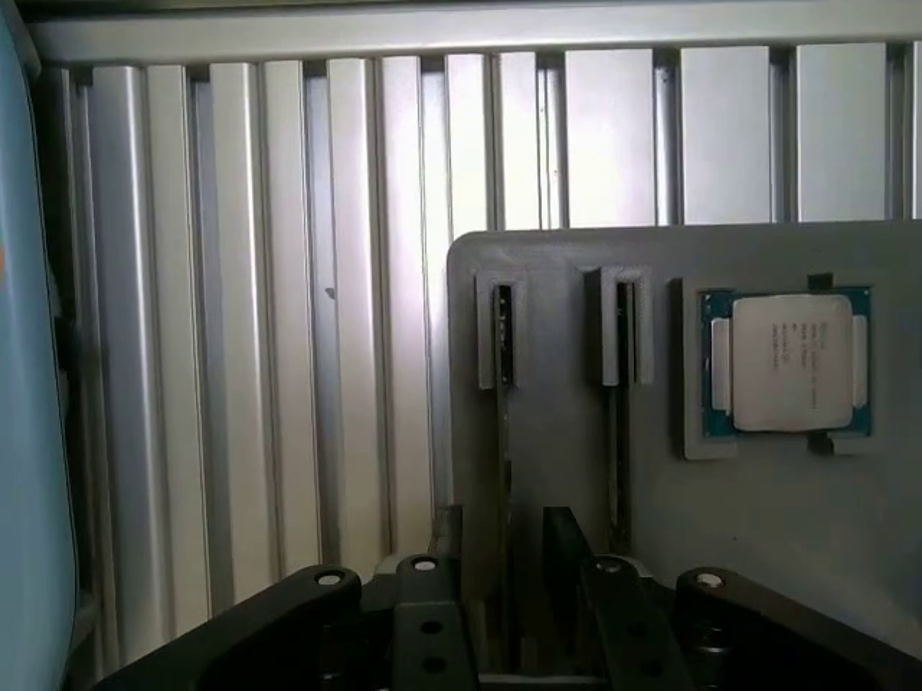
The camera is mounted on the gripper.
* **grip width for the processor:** 5.1 cm
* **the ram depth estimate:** 17.0 cm
